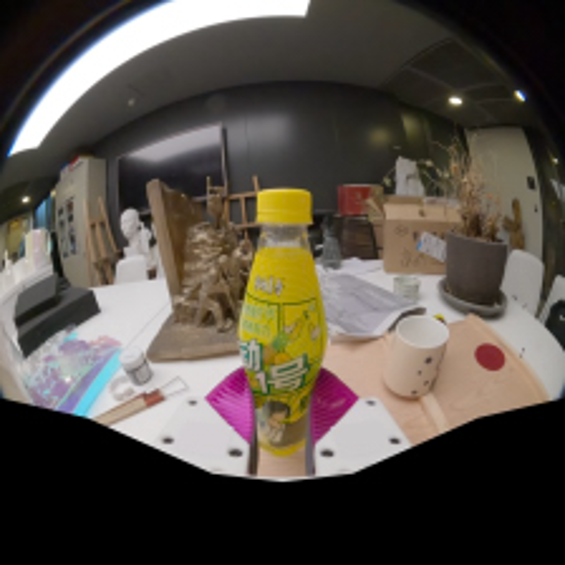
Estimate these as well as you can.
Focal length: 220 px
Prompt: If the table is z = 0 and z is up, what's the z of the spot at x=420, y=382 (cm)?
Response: 4.8 cm.

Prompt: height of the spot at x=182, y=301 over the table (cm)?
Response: 9.0 cm.

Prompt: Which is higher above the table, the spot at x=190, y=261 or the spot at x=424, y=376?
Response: The spot at x=190, y=261.

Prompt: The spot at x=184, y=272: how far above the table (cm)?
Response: 14.6 cm.

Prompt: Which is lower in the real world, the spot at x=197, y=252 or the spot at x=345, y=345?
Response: The spot at x=345, y=345.

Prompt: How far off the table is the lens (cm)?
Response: 27.4 cm.

